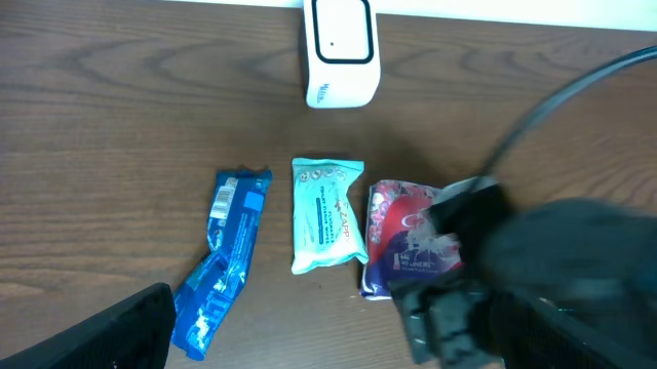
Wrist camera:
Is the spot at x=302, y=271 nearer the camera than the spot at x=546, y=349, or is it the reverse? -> The spot at x=546, y=349 is closest.
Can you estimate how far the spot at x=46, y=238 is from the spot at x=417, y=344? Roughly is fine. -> The distance is about 35 centimeters.
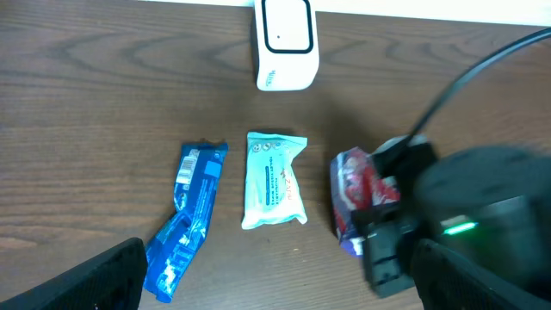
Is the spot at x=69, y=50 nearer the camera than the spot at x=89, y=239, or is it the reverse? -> The spot at x=89, y=239 is closest.
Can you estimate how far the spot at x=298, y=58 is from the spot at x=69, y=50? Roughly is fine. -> The distance is about 32 centimeters.
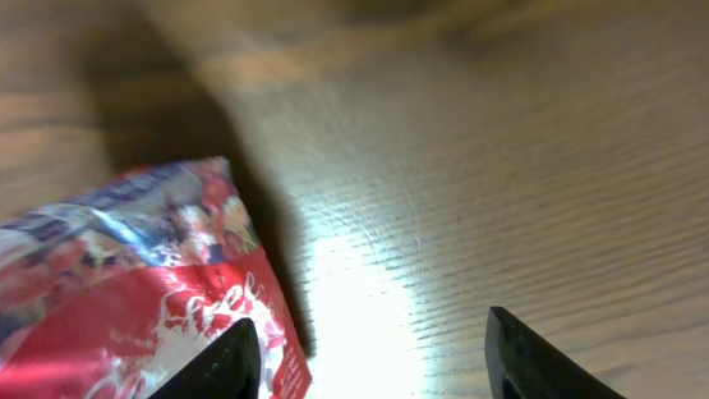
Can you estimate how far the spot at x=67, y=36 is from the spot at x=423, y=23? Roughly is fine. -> The distance is about 14 centimeters.
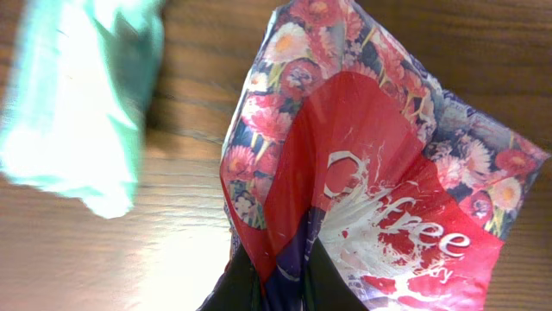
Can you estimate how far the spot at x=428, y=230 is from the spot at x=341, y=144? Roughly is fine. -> The distance is about 5 centimeters.
